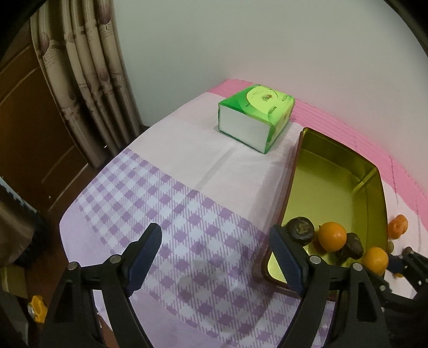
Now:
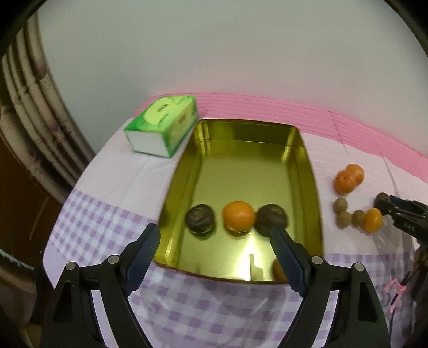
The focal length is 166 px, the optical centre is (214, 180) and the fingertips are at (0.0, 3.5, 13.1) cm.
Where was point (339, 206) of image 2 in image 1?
[388, 248]
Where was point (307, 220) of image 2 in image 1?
[367, 255]
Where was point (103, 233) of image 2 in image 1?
[169, 217]
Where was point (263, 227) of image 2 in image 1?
[344, 251]
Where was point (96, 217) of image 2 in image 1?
[160, 194]
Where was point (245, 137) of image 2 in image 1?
[335, 160]
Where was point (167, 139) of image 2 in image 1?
[271, 134]
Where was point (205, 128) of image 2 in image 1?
[305, 137]
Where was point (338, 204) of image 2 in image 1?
[388, 247]
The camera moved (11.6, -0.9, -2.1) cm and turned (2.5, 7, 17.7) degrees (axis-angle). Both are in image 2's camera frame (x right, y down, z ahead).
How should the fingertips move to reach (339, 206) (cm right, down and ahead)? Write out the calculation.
Match in image 1: (388, 248)
Lens distortion: too large to triangulate
Estimated depth: about 19.7 cm
Right of the camera: about 19.0 cm
Down from the camera: about 4.0 cm
Offset = (right, down, depth) - fingertips = (19.0, 4.0, 19.7) - (0.0, 3.5, 13.1) = (19.0, 0.5, 6.6) cm
Between the fingers? no
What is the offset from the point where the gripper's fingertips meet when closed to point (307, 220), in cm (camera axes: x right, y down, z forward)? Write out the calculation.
Match in image 1: (367, 255)
Lens distortion: too large to triangulate
Estimated depth: about 19.3 cm
Right of the camera: about 12.5 cm
Down from the camera: about 5.4 cm
Offset = (right, down, depth) - fingertips = (12.5, 5.4, 19.3) - (0.0, 3.5, 13.1) = (12.5, 1.9, 6.2) cm
Between the fingers? no
